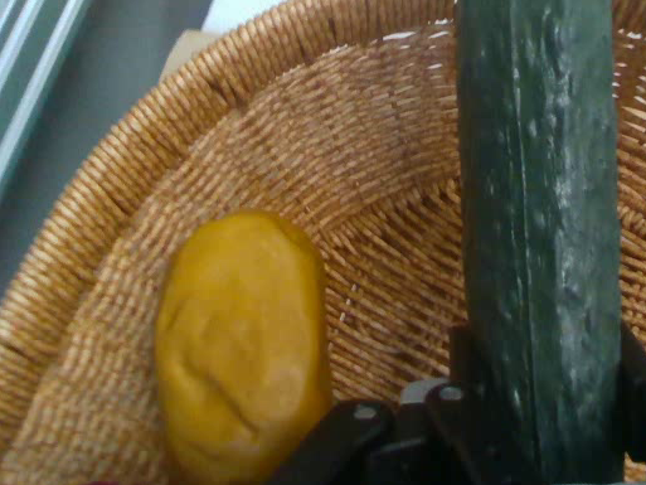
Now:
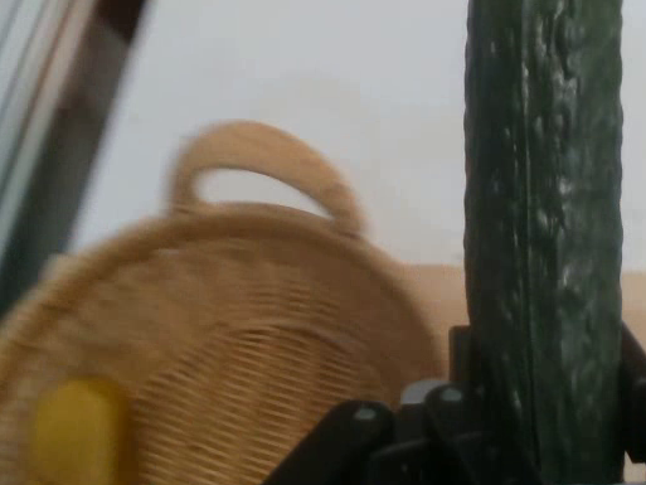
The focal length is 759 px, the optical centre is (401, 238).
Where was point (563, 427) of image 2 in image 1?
moved
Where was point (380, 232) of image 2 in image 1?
out of view
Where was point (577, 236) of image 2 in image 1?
moved
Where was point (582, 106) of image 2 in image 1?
moved
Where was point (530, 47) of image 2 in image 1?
moved
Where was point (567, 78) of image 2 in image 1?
moved
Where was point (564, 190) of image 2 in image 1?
moved
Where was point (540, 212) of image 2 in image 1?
moved
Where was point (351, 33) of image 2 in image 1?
out of view
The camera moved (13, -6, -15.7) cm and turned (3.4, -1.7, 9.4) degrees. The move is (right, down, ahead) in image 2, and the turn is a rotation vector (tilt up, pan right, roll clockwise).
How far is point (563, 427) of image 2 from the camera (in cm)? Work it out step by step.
Match in image 1: it moved, so can't triangulate
Estimated depth ≈ 14.4 cm
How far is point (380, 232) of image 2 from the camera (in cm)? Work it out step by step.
Match in image 1: out of view, so can't triangulate
Estimated depth ≈ 48.2 cm
